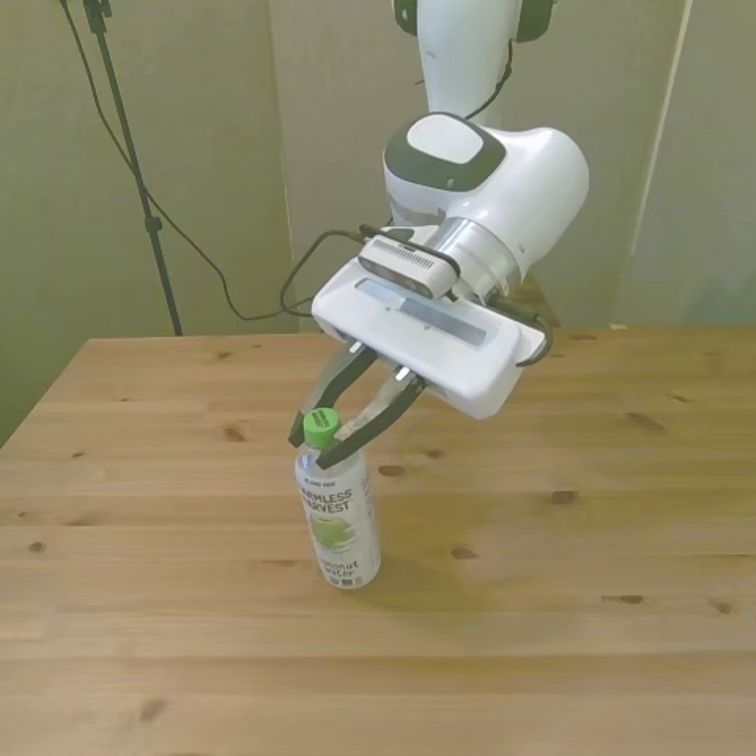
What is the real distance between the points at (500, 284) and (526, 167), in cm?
10.4
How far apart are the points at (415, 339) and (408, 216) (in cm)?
14.8
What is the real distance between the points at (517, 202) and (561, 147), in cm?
7.0
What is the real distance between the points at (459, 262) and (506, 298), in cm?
5.6
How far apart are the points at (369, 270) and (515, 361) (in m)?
0.167
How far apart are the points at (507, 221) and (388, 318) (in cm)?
12.5
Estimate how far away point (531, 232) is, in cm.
50.7
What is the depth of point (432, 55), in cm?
65.8
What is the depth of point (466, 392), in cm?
44.4
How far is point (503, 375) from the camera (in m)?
0.450
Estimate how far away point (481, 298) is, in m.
0.492
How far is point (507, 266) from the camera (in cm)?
49.8
